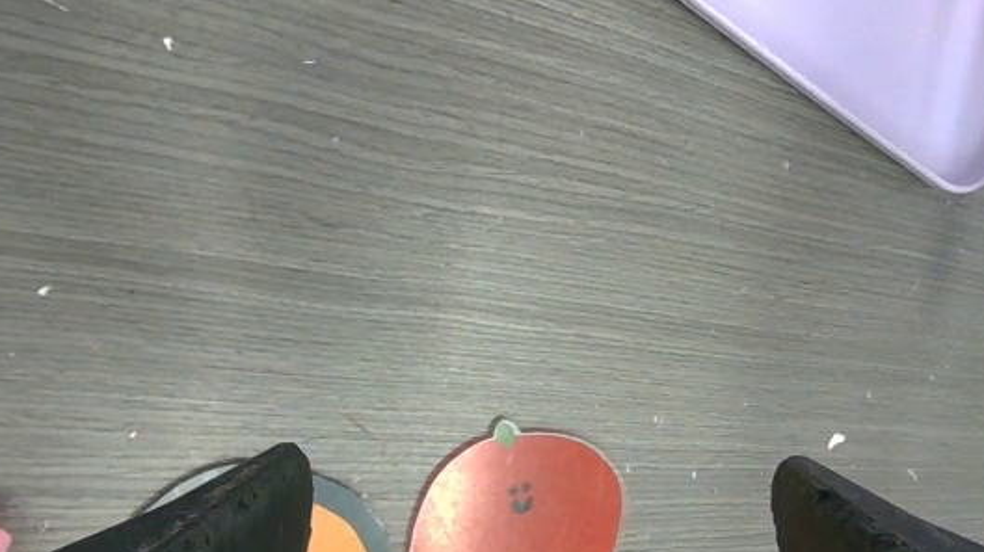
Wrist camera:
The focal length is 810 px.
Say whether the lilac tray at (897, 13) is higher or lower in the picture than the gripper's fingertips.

Higher.

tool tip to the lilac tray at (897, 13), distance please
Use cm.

28.4 centimeters.

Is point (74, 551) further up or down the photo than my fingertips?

Down.

